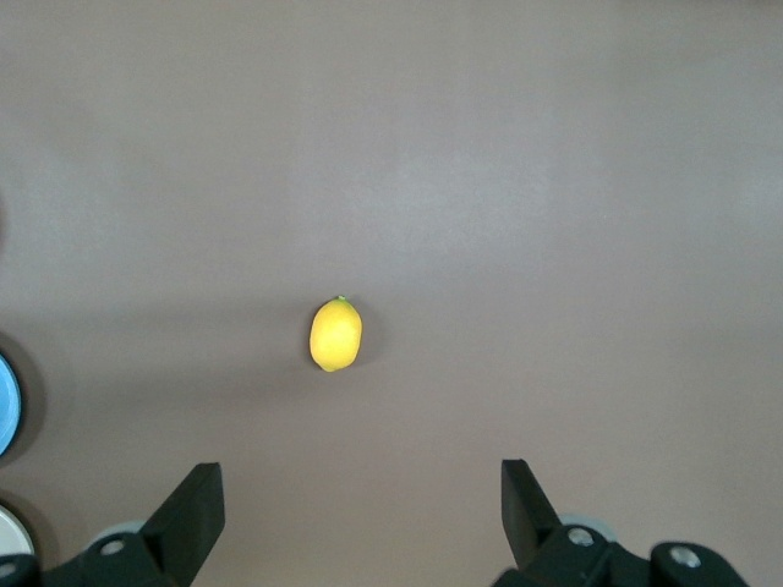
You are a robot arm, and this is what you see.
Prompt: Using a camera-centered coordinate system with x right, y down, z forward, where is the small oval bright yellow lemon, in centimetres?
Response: -6.8, 4.7, 55.0

